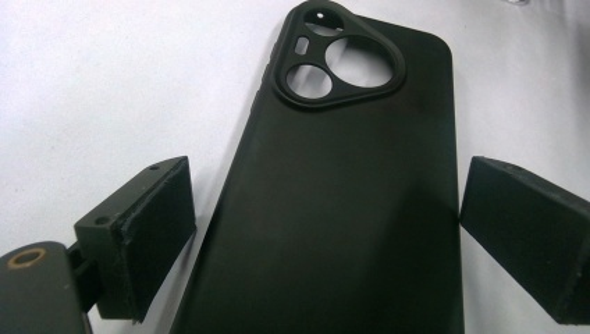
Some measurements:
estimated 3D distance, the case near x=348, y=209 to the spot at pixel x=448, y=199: 3.5 cm
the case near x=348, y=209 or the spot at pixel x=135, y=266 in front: the spot at pixel x=135, y=266
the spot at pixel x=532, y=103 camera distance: 14.0 cm
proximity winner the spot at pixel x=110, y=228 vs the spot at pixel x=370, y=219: the spot at pixel x=110, y=228
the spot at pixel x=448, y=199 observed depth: 10.1 cm
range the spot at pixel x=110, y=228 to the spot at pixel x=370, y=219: 7.0 cm
